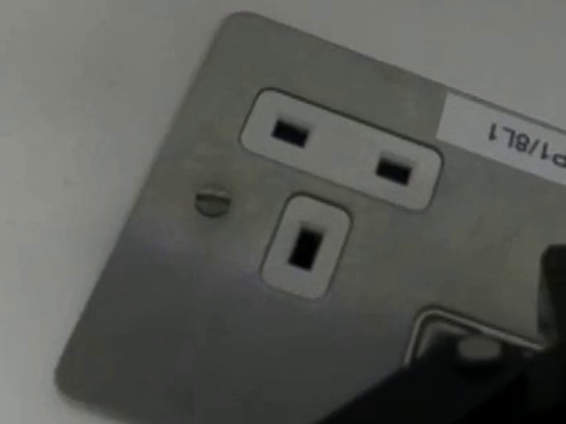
Find the distance between the surface at (337, 419) and the wall socket near (444, 259). Use centimeters. -> 8.5
How far does the camera sit from the surface at (283, 226)? Use centimeters. -> 18.8
Tell me the distance from the viewpoint to the wall socket near (444, 259). Use centimeters. -> 18.8
What's the length of the vector from the surface at (497, 23) to the surface at (379, 186)? Use centimeters. -> 5.0
Which lies at the greater depth: the surface at (337, 419) or the surface at (76, 393)? -> surface at (76, 393)
how far is the surface at (283, 226) from the surface at (172, 170) in real life
Use centimeters. -> 2.4
The surface at (76, 393) is how far from the surface at (433, 134)? Use centimeters. -> 8.5
Let me know the depth of the surface at (497, 23). Use centimeters. -> 21.1
